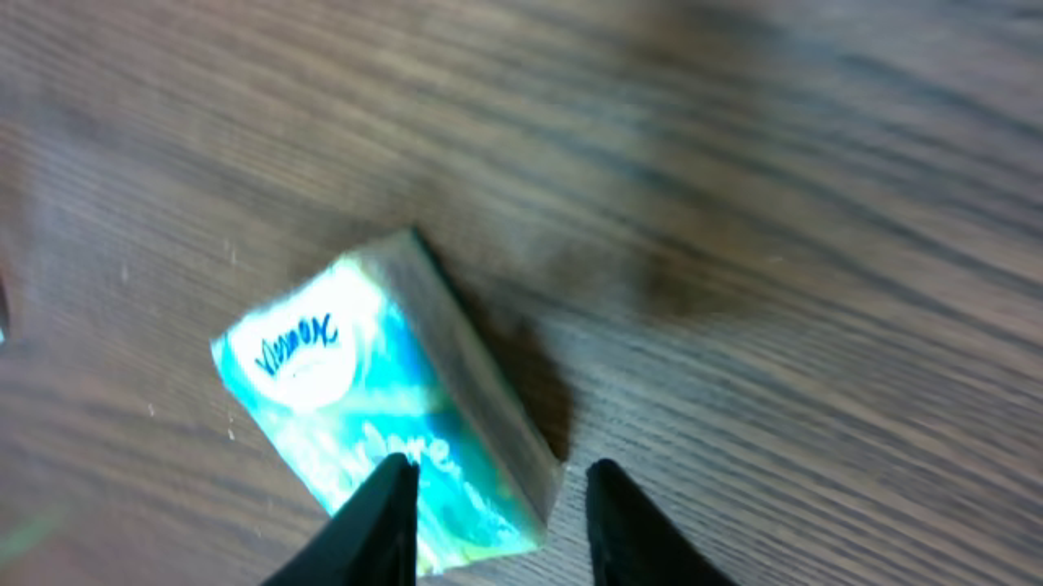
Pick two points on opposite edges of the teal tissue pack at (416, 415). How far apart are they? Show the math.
Physical span ≈ 5.4 cm
Opposite edges: (306, 484), (496, 366)
Span in the image = √((496 - 306)² + (484 - 366)²) = 224 px
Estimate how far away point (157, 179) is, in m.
0.142
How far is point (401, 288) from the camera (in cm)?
11.3
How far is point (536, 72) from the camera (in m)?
0.105
